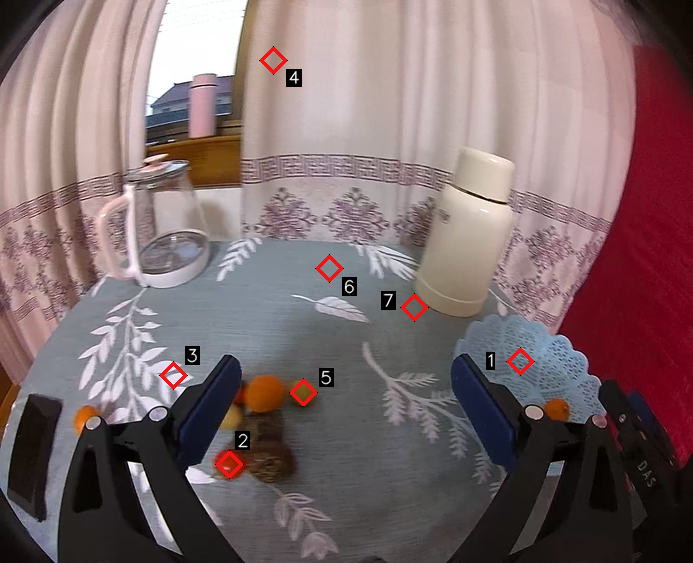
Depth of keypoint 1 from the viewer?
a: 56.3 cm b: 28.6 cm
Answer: b
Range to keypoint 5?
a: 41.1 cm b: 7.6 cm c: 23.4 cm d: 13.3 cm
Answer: c
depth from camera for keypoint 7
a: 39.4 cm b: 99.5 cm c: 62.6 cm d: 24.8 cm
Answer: a
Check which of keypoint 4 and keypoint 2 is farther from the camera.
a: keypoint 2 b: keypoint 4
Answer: b
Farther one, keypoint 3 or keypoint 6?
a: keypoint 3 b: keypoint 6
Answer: b
